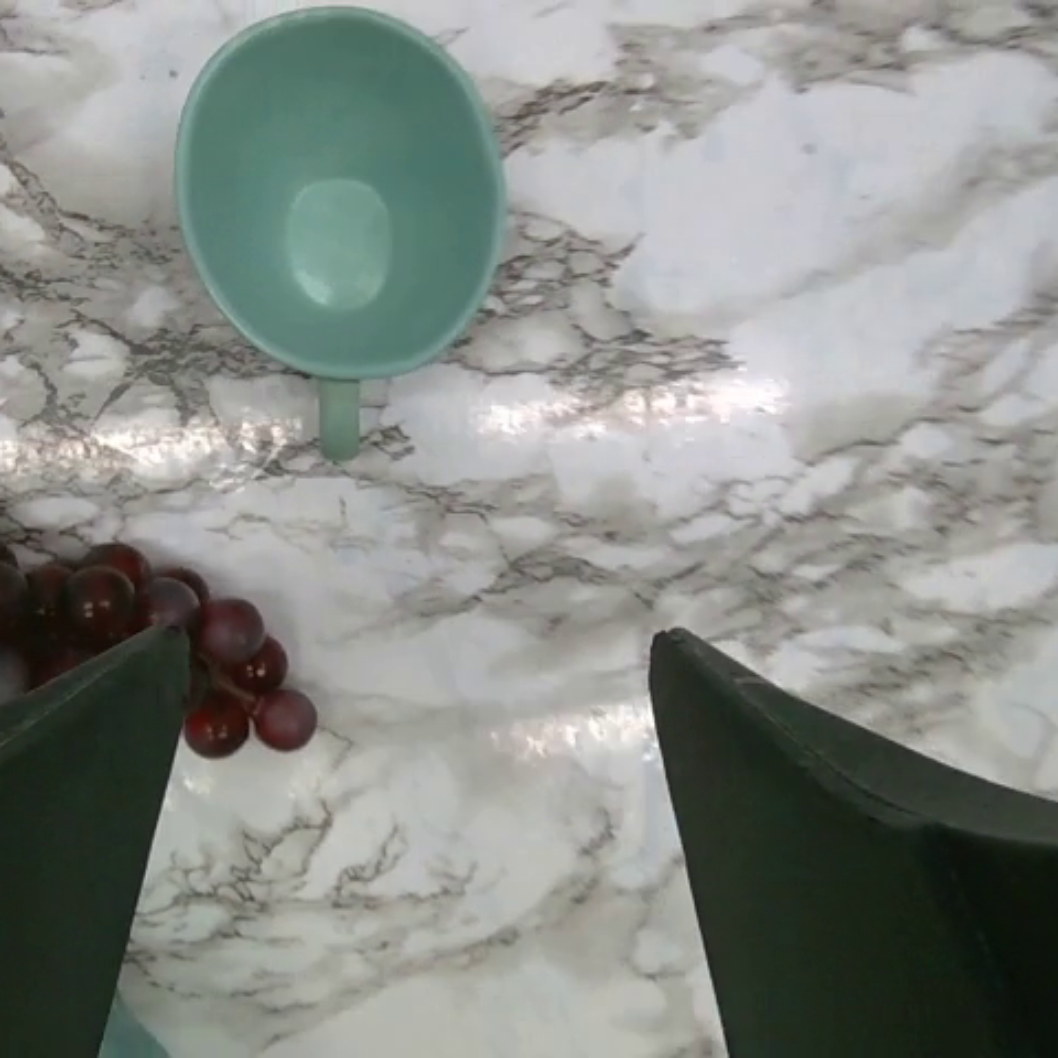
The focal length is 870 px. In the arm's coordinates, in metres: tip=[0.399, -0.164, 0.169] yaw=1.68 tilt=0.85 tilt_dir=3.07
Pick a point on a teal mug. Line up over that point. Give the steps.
Teal mug: pixel (340, 188)
Where the gripper would land: (351, 578)
Offset right in the picture: about -0.002 m
Offset up in the picture: about 0.127 m
Picture right, in the arm's axes = (cos(yaw), sin(yaw)) = (cos(1.68), sin(1.68)) = (-0.109, 0.994)
Picture up, in the arm's axes = (-sin(yaw), cos(yaw)) = (-0.994, -0.109)
Move = offset right * picture right + offset up * picture up = -0.002 * (-0.109, 0.994) + 0.127 * (-0.994, -0.109) = (-0.126, -0.016) m
New position = tip + move = (0.399, -0.164) + (-0.126, -0.016) = (0.273, -0.180) m
Length of the move = sqrt((-0.126)^2 + (-0.016)^2) = 0.127 m
Lined up before moving (within 0.02 m)? 0.127 >= 0.02, so no
